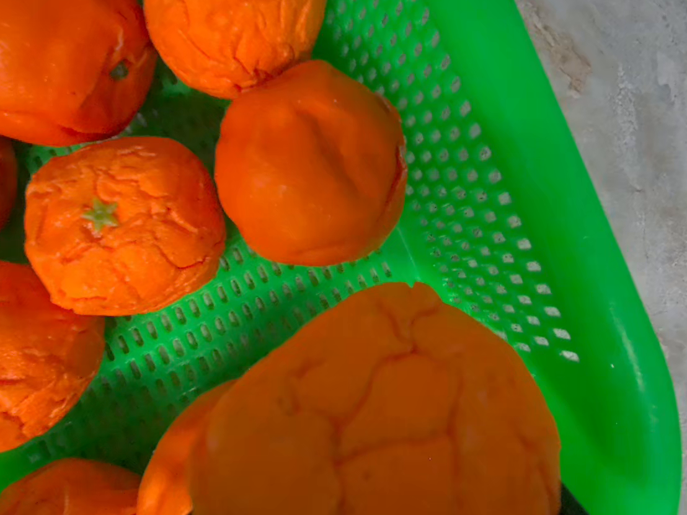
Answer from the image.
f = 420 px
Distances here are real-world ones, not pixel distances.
- What's the as-the-crow-flies distance from pixel (x=16, y=18) to pixel (x=301, y=167)? Answer in a sentence.
- They're about 9.3 centimetres apart.
- So how far away from us is pixel (x=642, y=496) in this picture? Tell me briefly.
- Estimated at 11.4 centimetres.
- Depth reading at pixel (x=654, y=148)? Tell me briefly.
- Roughly 21.4 centimetres.
- Tell me the distance from the viewpoint to pixel (x=439, y=64). Tell me briefly.
- Estimated at 12.6 centimetres.
